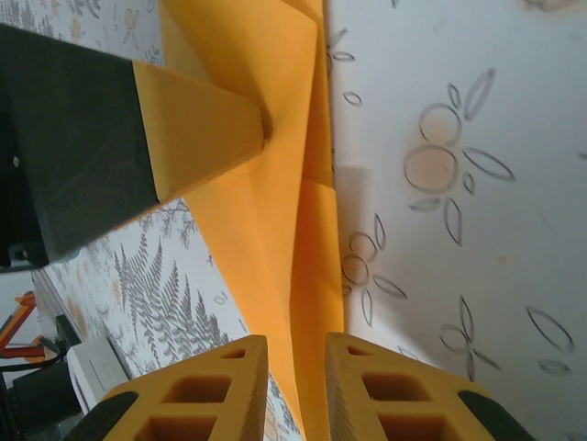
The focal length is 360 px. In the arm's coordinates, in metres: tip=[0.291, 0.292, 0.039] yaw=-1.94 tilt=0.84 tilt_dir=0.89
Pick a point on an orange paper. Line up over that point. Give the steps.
Orange paper: at (266, 216)
Spot straight below the gripper: (354, 320)
Gap right in the picture ≈ -0.036 m
Gap up in the picture ≈ 0.028 m
Picture right, in the arm's axes = (cos(yaw), sin(yaw)) = (cos(-1.94), sin(-1.94)) = (-0.361, -0.933)
Picture up, in the arm's axes = (-sin(yaw), cos(yaw)) = (0.933, -0.361)
Move = gap right × picture right + gap up × picture up = -0.036 × (-0.361, -0.933) + 0.028 × (0.933, -0.361) = (0.039, 0.023) m
New position = tip + move = (0.291, 0.292) + (0.039, 0.023) = (0.330, 0.315) m
Distance to move = √(0.039² + 0.023²) = 0.045 m
Lined up already (within 0.02 m)? 0.045 ≥ 0.02, so no
